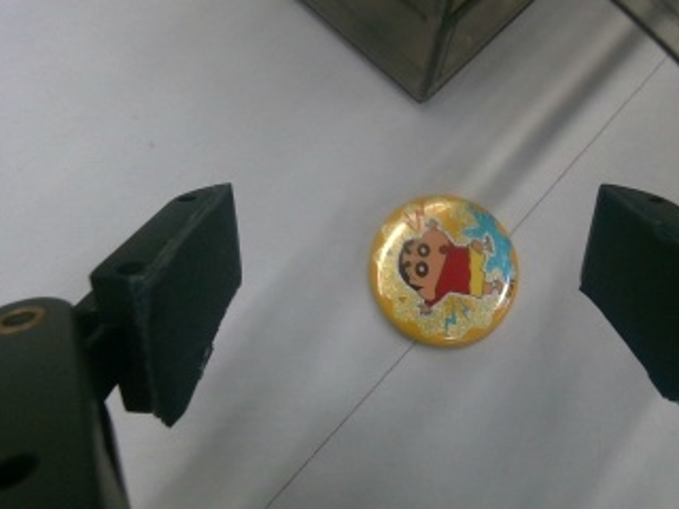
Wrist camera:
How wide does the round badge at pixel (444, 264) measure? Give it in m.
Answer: 0.042 metres
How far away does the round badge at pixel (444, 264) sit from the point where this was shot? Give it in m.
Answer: 0.129 metres
